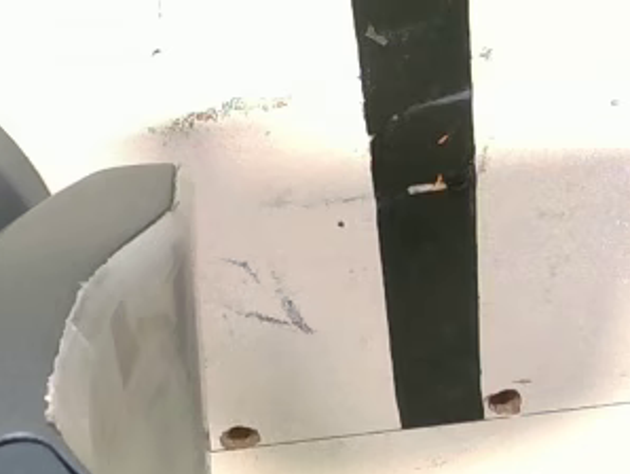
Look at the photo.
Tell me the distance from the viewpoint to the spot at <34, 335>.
Looks like 8.0 centimeters.
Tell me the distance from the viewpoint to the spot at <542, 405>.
Looks like 21.0 centimeters.
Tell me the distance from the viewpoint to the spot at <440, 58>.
Looks like 15.6 centimeters.
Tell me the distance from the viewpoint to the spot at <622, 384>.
Looks like 20.8 centimeters.
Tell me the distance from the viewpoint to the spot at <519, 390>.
Looks like 20.6 centimeters.
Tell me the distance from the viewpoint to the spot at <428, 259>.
Looks like 18.2 centimeters.
